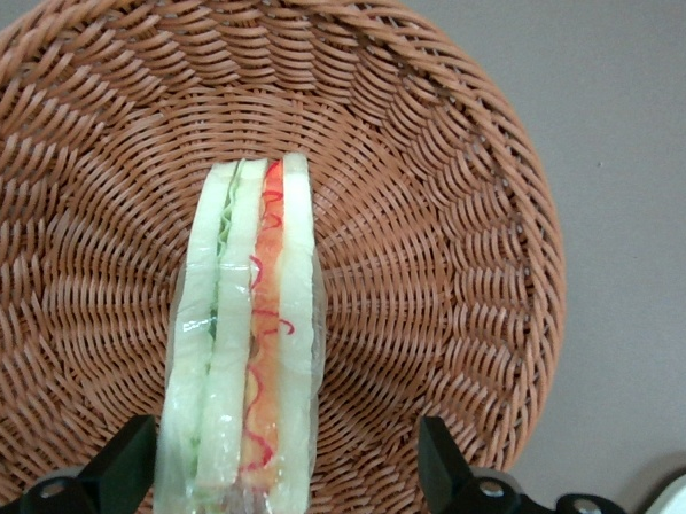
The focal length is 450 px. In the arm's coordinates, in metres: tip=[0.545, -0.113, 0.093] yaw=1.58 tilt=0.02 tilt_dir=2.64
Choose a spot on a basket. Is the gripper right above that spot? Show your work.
Basket: at (98, 109)
Going straight down, the gripper lands at: (291, 423)
Gap right in the picture ≈ -0.093 m
Gap up in the picture ≈ 0.127 m
Picture right, in the arm's axes = (cos(yaw), sin(yaw)) = (cos(1.58), sin(1.58)) = (-0.009, 1.000)
Picture up, in the arm's axes = (-sin(yaw), cos(yaw)) = (-1.000, -0.009)
Move = gap right · picture right + gap up · picture up = -0.093 · (-0.009, 1.000) + 0.127 · (-1.000, -0.009) = (-0.126, -0.094) m
New position = tip + move = (0.545, -0.113) + (-0.126, -0.094) = (0.419, -0.207) m
Distance to move = √((-0.126)² + (-0.094)²) = 0.157 m
Lined up (within 0.02 m)? 0.157 ≥ 0.02, so no
